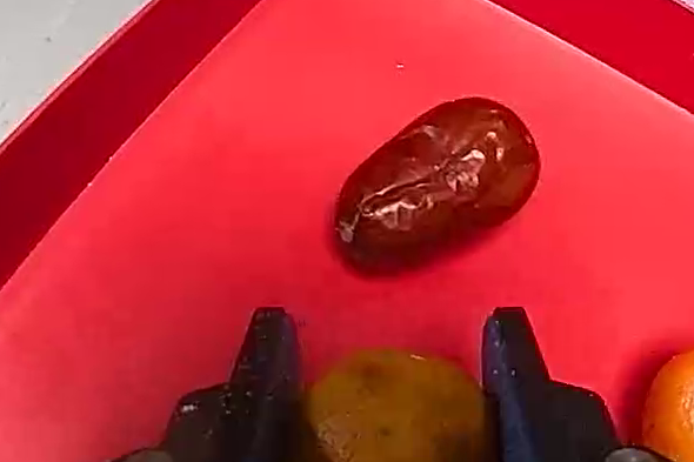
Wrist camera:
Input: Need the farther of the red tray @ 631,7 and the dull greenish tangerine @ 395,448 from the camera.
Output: The red tray.
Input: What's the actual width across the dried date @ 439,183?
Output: 28 millimetres.
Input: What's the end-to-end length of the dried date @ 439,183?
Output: 47 millimetres.
